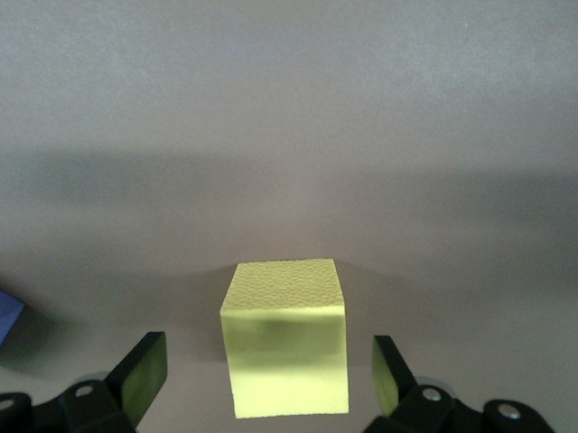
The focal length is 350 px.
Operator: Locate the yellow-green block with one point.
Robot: column 287, row 336
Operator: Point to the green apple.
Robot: I can't spot any green apple.
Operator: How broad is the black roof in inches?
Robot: This image doesn't seem to have a black roof in it.
